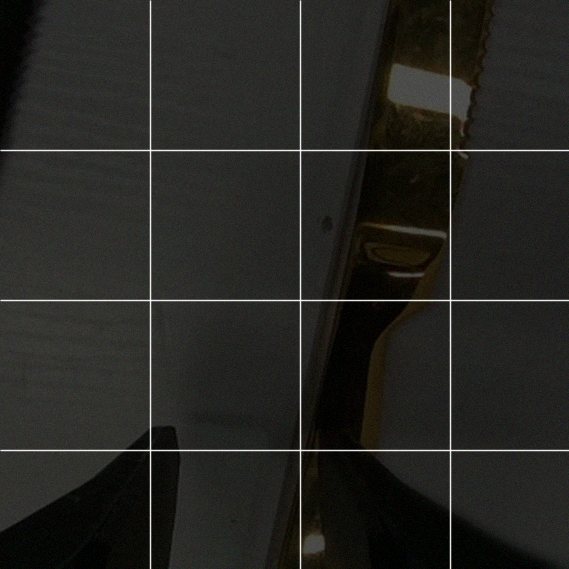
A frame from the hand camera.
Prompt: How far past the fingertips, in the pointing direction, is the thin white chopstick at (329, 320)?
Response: About 1.9 centimetres, forward only.

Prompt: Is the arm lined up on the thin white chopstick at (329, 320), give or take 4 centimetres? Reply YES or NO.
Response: YES.

